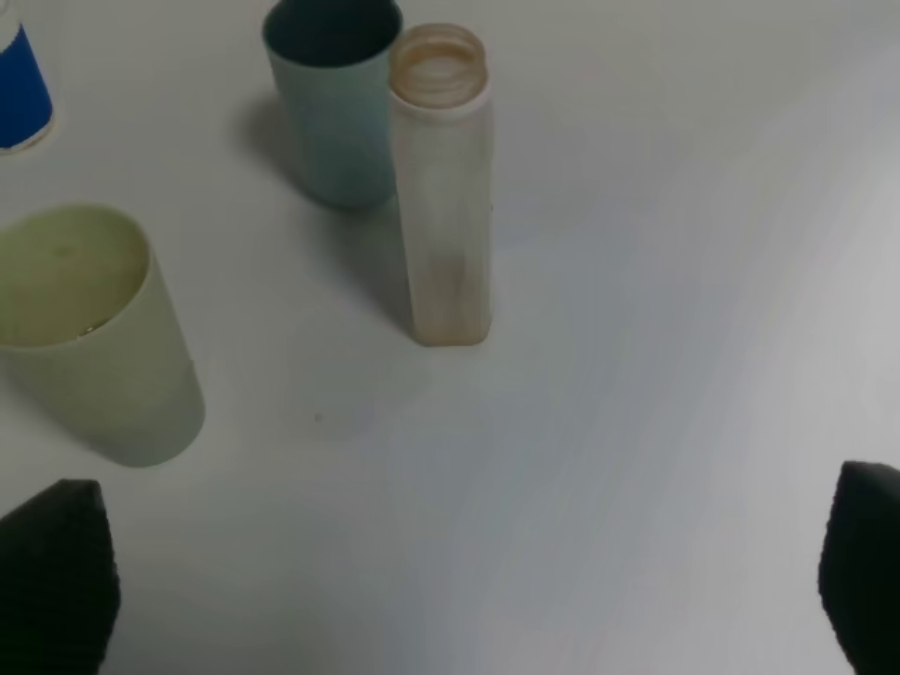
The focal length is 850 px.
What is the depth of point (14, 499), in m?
0.360
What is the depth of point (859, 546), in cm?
11.4
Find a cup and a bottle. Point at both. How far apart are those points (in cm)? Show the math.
Cup: pixel (92, 343), depth ≈ 29.1 cm
Bottle: pixel (442, 113), depth ≈ 30.7 cm
Difference in the image plane ≈ 14.4 cm
Depth difference = 30.7 - 29.1 = 1.6 cm
Straight-line distance = √(difference in the image plane² + depth difference²) = √(14.4² + 1.6²) = 14.5 cm
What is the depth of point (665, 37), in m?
0.570
